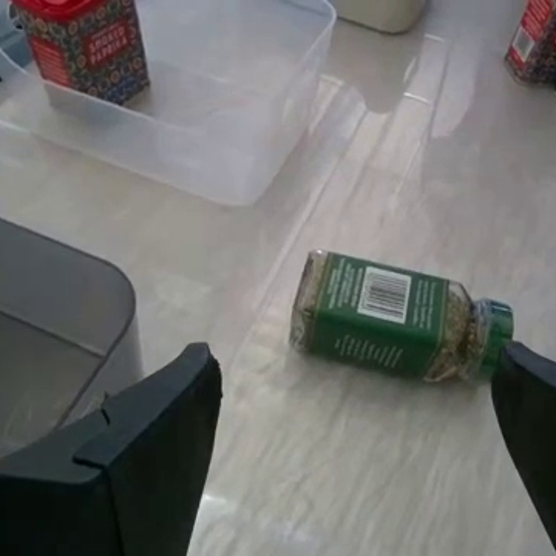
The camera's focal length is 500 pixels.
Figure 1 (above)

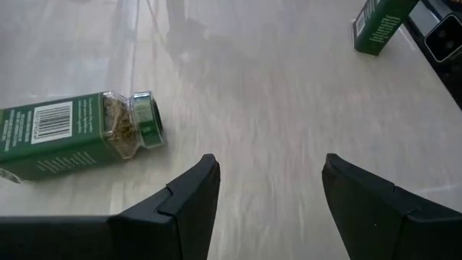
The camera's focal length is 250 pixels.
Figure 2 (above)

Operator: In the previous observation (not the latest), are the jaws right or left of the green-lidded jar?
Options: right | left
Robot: left
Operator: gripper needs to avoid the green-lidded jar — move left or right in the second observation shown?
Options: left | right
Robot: right
